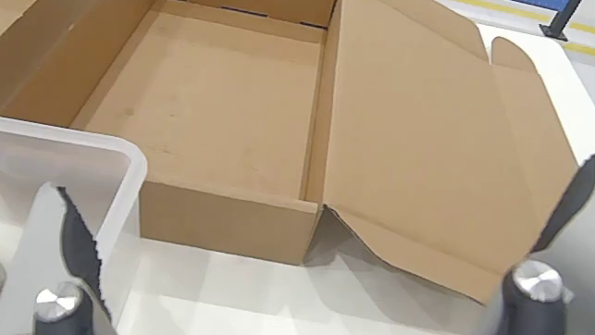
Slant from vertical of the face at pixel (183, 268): 90°
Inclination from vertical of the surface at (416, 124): 72°
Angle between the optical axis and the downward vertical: 42°
